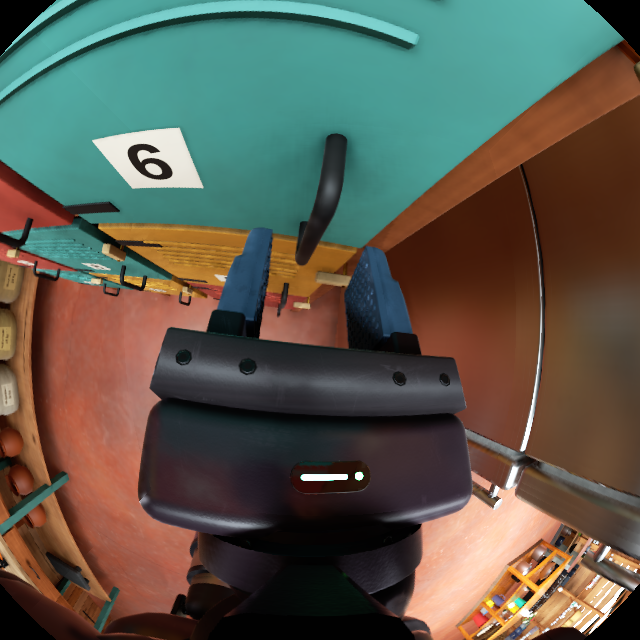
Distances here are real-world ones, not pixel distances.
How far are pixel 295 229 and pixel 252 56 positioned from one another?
15.8 cm

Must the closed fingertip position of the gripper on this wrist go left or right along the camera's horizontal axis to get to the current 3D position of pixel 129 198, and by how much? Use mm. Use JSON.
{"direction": "left", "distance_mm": 149}

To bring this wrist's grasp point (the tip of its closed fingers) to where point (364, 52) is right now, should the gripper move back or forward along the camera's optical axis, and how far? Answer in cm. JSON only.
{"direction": "back", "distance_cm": 8.3}

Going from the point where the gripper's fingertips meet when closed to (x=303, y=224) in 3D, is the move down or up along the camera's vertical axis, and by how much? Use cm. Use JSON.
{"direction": "up", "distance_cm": 4.6}

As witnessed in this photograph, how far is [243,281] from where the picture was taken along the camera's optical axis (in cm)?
8.6

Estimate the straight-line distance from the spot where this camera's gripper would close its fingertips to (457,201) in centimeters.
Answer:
12.0

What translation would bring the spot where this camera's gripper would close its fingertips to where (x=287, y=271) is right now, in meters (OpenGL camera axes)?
(-0.044, 0.042, -0.231)

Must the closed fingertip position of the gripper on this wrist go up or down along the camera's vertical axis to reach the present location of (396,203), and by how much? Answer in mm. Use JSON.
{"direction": "up", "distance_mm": 45}

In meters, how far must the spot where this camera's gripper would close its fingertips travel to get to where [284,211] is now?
0.072

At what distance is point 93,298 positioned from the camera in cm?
102.3

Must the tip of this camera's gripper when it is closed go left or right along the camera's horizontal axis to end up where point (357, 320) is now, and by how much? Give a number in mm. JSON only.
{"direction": "right", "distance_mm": 22}

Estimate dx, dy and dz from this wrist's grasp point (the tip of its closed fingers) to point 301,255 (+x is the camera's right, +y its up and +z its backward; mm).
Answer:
(-8, 13, -30)

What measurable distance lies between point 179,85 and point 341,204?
0.122 m

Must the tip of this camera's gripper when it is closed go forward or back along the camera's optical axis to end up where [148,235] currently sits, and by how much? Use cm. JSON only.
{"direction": "forward", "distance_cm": 10.0}

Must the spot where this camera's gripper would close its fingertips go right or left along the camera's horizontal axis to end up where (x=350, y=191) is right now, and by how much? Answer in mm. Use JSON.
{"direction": "right", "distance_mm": 22}

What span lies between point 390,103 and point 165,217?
0.204 meters

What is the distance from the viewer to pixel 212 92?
0.063 m

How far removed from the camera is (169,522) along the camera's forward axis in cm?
3.6

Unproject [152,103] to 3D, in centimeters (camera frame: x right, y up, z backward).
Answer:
(-7.2, 9.4, -6.1)

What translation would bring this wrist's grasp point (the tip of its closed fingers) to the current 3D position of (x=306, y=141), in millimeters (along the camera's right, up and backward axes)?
(-3, 55, 32)
